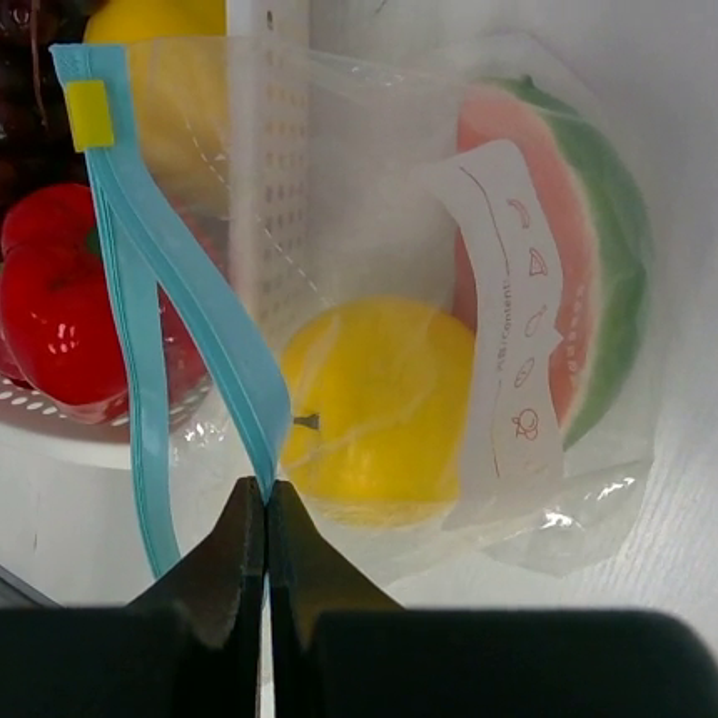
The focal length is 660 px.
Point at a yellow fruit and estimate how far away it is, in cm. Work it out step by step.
Position in the image: (376, 371)
Endpoints: (377, 298), (377, 525)
Apparent span = 525 - 298 = 227 px
Actual span ~ 7.3 cm
Depth = focal length * actual span / apparent span = 660 * 7.3 / 227 = 21.2 cm
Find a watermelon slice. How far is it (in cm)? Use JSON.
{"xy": [588, 192], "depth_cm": 20.1}
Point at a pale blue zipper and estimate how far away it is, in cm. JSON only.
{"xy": [146, 241], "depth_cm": 12.4}
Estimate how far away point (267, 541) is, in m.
0.107
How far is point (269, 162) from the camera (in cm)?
21.4
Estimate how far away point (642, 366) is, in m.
0.240
